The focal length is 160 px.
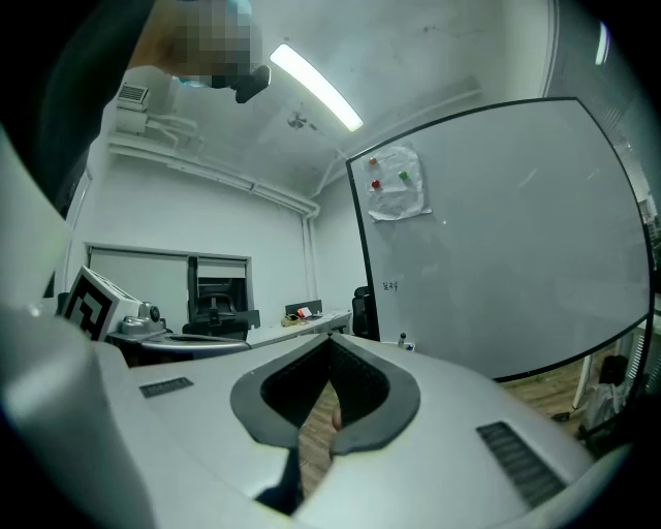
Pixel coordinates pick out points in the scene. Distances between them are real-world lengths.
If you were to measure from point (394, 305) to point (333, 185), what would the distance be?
3138 millimetres

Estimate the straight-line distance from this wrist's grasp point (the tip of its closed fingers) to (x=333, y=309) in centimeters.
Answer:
277.7

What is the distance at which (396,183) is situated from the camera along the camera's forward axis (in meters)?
0.483

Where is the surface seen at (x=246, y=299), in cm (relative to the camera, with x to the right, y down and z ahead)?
(-123.9, 54.8, 205.1)

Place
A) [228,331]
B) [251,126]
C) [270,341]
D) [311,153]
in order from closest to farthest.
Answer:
[228,331] → [270,341] → [251,126] → [311,153]

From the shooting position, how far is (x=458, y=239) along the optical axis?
0.372 m

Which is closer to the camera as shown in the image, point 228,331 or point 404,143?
point 404,143

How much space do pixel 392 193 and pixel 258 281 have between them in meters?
2.155

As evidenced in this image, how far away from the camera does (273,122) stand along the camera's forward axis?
1717mm

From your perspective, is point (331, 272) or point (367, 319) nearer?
point (367, 319)

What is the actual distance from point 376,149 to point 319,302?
8.298 feet

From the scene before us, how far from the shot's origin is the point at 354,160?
1.918 feet

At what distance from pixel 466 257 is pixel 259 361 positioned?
504mm

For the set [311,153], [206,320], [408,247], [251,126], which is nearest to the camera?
[408,247]

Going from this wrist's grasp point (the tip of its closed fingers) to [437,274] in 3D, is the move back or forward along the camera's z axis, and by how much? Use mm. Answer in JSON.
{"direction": "forward", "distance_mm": 295}

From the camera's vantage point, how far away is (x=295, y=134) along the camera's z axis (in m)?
2.022

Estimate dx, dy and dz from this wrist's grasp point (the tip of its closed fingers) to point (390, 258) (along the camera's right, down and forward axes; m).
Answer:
(0.195, -0.060, 0.379)

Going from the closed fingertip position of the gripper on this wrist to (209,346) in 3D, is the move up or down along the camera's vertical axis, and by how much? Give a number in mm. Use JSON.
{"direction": "down", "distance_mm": 22}

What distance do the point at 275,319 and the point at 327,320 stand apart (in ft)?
2.579

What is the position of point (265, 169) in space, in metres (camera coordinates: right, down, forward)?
(-1.191, -1.633, 2.445)

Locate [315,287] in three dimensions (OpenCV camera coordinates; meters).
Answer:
(-0.320, 0.504, 2.910)

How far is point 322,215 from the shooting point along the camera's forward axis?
312.1 cm

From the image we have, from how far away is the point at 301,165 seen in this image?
265.2cm

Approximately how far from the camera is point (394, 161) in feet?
1.605

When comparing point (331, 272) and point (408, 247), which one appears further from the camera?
point (331, 272)

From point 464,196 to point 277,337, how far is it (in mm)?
1800

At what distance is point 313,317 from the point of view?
2.301m
